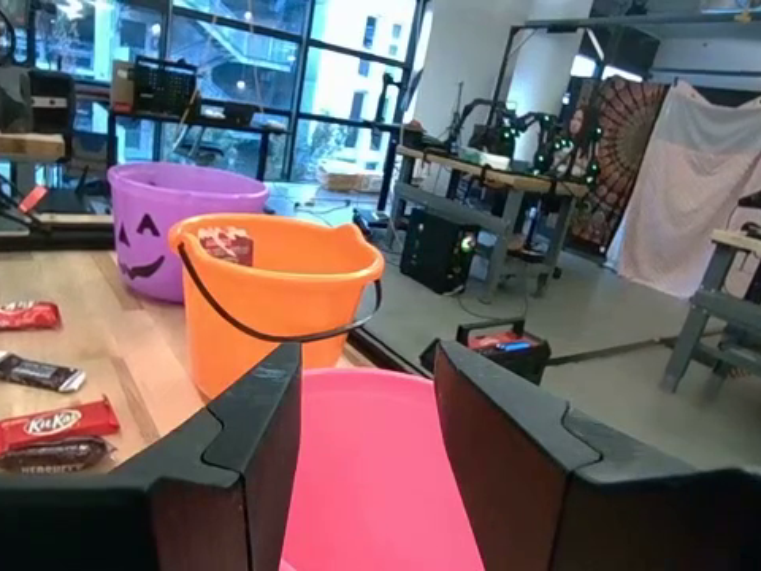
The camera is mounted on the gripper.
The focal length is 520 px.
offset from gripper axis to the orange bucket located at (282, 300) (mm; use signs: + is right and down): (-44, 74)
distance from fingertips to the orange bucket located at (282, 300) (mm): 233
